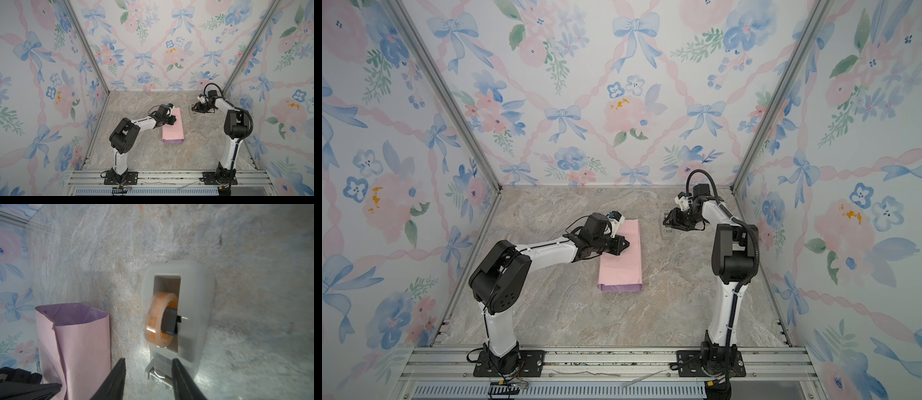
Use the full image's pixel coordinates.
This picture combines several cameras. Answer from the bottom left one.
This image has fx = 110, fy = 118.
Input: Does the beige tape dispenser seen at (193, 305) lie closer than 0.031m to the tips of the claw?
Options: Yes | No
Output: No
